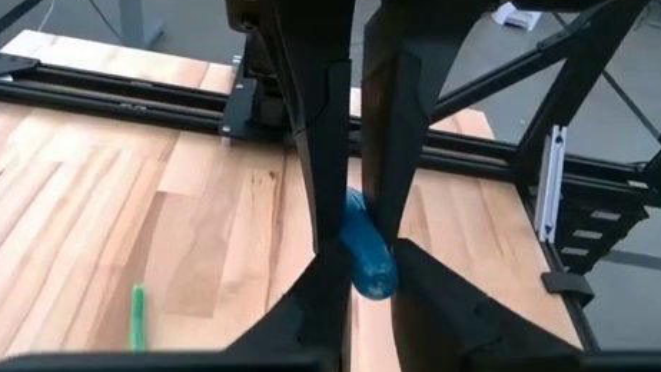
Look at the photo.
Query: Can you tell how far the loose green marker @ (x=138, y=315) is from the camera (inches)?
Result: 16.1
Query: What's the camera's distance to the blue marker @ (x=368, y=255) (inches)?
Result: 4.2
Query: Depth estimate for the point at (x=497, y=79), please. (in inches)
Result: 22.2
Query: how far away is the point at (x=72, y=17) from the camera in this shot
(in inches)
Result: 94.0
